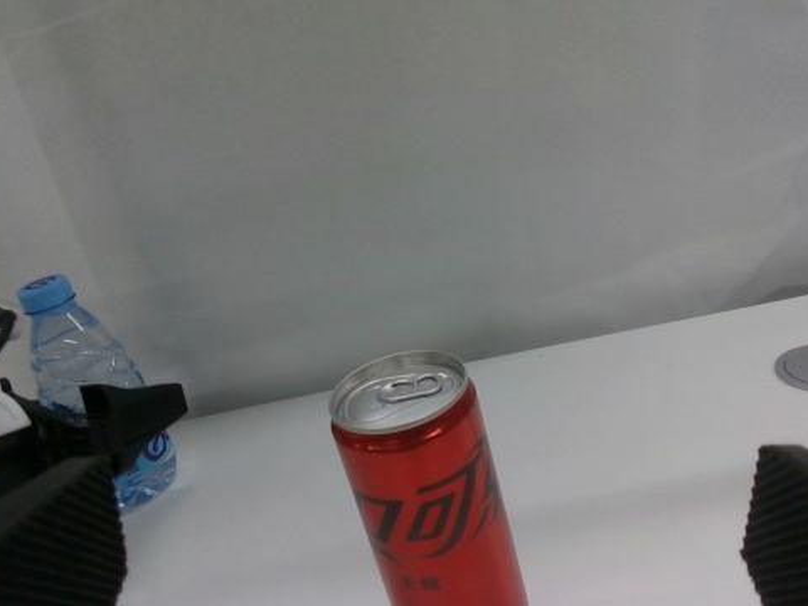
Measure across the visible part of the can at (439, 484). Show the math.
True size ≈ 5.1 cm
Edges: (358, 505), (494, 471)
Size in the image = √((494 − 358)² + (505 − 471)²) = 140 px
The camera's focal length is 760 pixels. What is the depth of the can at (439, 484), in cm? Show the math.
Distance from the camera = focal length × true size / size in the image = 760 × 5.1 / 140 = 27.7 cm
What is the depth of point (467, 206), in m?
0.585
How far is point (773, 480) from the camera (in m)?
0.111
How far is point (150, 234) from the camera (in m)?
0.588
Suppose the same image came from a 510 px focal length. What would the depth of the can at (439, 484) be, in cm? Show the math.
Distance from the camera = focal length × true size / size in the image = 510 × 5.1 / 140 = 18.6 cm
